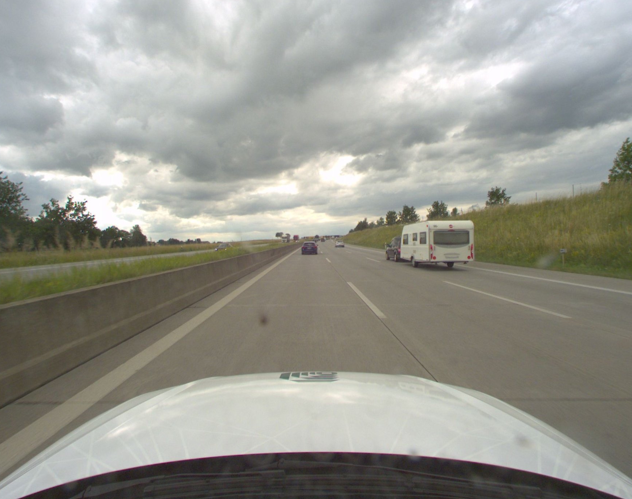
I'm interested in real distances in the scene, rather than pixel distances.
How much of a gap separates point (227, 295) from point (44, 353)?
6076 mm

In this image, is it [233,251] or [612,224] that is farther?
[612,224]

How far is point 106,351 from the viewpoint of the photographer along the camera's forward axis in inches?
196

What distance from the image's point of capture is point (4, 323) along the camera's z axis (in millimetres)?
3482

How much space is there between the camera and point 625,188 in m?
27.4

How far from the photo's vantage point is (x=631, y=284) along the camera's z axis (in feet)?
38.3

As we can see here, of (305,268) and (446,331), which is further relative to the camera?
(305,268)

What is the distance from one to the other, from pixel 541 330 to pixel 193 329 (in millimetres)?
5824

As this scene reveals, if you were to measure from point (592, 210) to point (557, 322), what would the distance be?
82.9 ft

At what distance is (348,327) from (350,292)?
4115 millimetres

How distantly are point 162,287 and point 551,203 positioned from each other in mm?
38072

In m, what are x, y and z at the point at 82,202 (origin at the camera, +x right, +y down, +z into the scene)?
(-33.26, -6.55, 48.69)

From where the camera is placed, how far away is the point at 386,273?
15.9 m

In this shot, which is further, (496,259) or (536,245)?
(536,245)

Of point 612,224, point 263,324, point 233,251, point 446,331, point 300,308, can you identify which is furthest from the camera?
point 612,224

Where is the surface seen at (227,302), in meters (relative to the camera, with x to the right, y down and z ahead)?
(-2.27, 1.33, 8.91)

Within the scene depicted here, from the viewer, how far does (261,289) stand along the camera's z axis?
37.1 feet

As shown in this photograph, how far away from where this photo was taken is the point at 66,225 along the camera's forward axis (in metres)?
46.4

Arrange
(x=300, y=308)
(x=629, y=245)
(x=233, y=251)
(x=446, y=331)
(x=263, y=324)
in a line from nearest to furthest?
(x=446, y=331)
(x=263, y=324)
(x=300, y=308)
(x=233, y=251)
(x=629, y=245)

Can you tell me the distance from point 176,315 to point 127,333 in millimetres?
1805

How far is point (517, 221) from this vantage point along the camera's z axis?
34.6 metres

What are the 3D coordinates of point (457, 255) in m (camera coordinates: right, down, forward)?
(6.42, 0.25, 16.35)

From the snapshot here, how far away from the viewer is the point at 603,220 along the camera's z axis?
78.9ft
